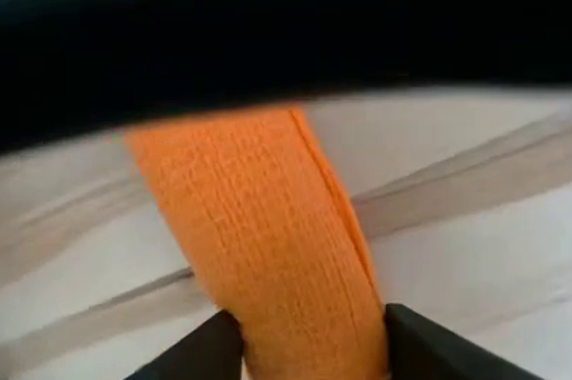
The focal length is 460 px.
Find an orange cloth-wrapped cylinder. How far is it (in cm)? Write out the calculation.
Position in the image: (272, 270)
Edge pixels: (235, 318), (368, 255)
Apparent size = sqrt((368 - 235)^2 + (318 - 255)^2) = 147 px
Real size ≈ 3.2 cm
Distance = focal length * real size / apparent size = 460 * 3.2 / 147 = 10.0 cm
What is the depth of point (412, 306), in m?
0.119
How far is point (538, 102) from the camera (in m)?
0.104
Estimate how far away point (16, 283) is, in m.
0.141
